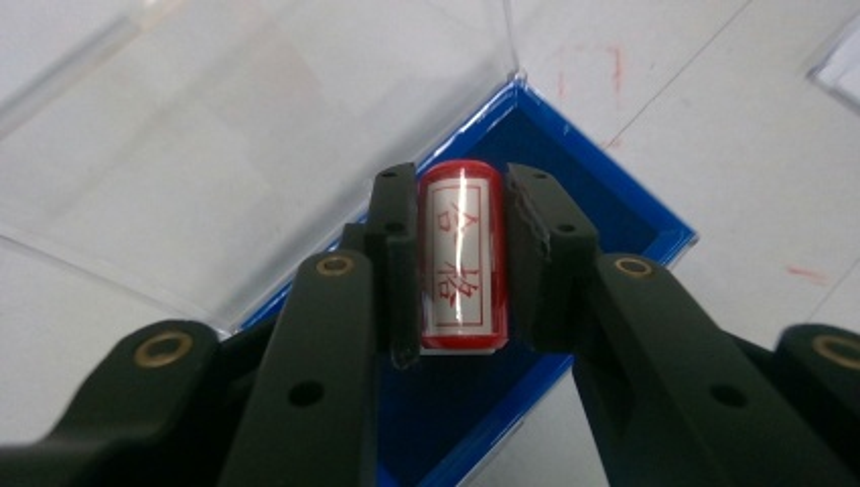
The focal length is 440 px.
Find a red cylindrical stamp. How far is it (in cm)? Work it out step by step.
Location: (461, 207)
Endpoints: (459, 160), (465, 349)
Apparent span = sqrt((465 - 459)^2 + (349 - 160)^2) = 189 px
True span ≈ 4.5 cm
Depth = focal length * true span / apparent span = 440 * 4.5 / 189 = 10.5 cm
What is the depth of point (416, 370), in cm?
14.1
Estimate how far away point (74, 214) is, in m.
0.17
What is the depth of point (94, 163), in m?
0.17
